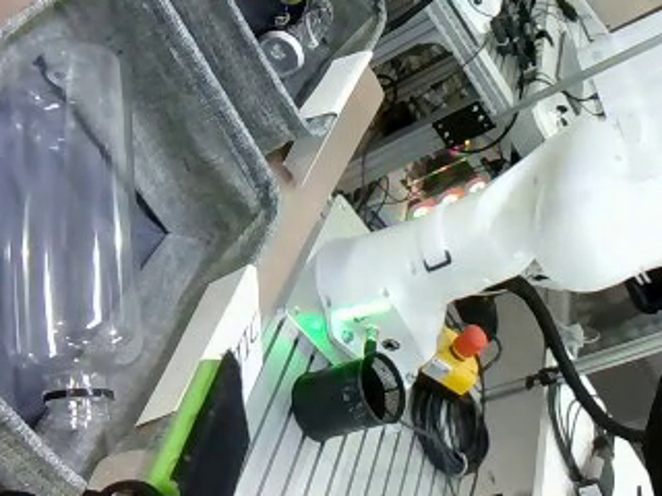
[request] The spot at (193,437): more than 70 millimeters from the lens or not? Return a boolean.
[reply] true
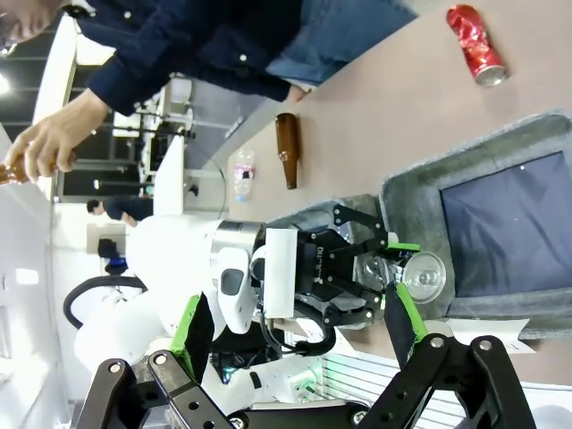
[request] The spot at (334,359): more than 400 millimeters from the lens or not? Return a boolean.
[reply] true
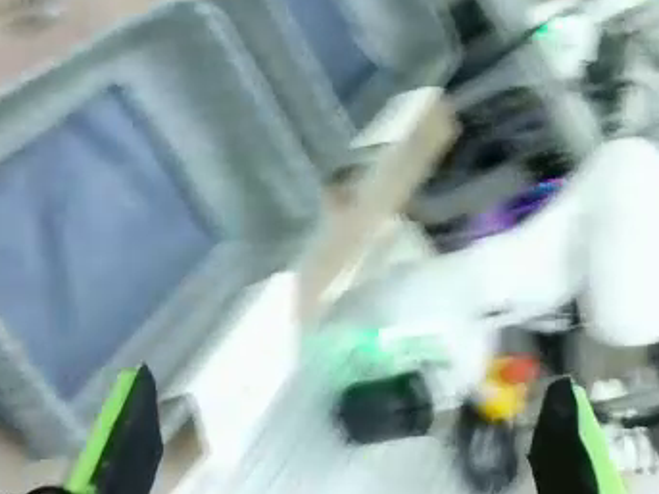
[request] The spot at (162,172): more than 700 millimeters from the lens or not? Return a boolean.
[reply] false
